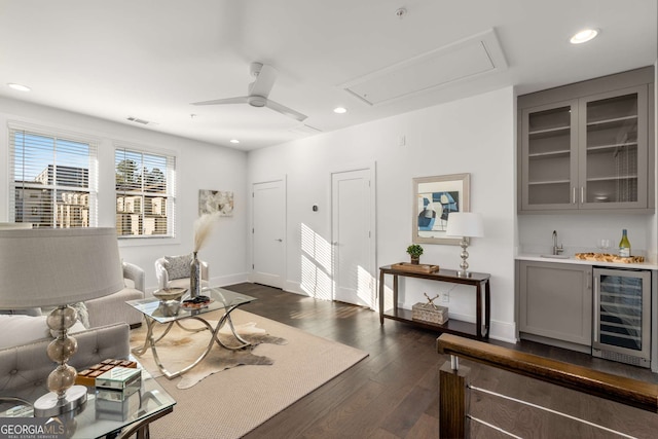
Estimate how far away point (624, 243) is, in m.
3.03
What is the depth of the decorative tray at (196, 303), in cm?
281.6
